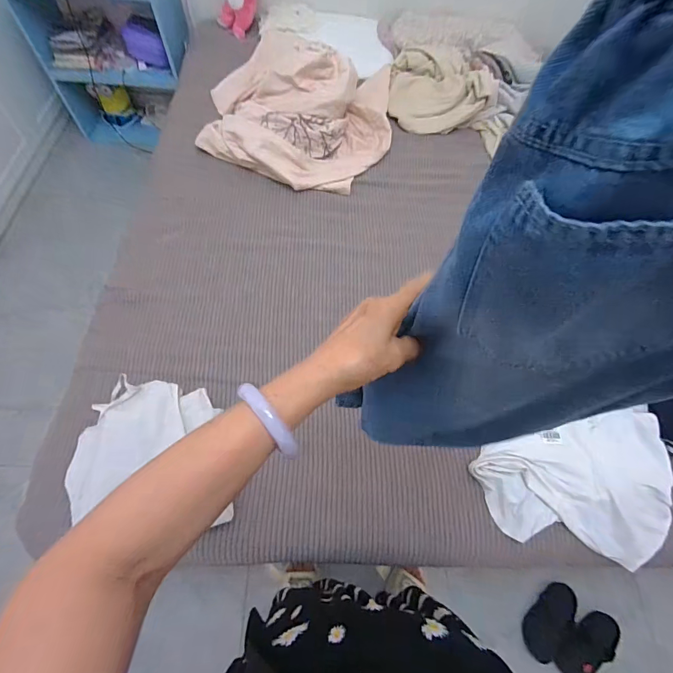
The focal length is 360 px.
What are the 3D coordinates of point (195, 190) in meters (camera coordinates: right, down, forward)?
(-0.427, -0.443, 1.103)

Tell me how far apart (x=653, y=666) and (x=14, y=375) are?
2382mm

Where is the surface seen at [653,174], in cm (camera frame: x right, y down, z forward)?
(11.3, -5.7, 12.9)

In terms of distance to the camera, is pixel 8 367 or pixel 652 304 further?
pixel 8 367

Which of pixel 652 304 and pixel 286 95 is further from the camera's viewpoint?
pixel 286 95

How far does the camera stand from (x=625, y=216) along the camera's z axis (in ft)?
0.463

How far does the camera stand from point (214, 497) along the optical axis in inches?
10.18

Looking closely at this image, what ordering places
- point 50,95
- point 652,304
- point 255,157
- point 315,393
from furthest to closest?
point 50,95 → point 255,157 → point 315,393 → point 652,304

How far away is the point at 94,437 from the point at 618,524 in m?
1.039

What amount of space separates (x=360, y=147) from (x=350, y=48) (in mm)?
619

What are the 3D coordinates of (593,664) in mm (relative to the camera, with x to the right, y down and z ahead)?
(709, 905, 1005)

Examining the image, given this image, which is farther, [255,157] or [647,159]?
[255,157]

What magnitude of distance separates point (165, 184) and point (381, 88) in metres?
0.852

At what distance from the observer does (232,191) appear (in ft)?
3.663

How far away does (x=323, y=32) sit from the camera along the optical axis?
154.3cm

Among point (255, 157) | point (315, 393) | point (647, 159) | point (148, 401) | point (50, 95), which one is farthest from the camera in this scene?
point (50, 95)

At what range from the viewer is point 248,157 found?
3.741 feet

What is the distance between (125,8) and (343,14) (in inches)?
38.51

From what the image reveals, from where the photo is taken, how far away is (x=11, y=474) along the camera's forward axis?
1.266m

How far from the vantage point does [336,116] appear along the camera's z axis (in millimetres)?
1146

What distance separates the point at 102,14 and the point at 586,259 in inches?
91.35

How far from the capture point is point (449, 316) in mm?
253

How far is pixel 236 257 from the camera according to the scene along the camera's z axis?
1.051 m
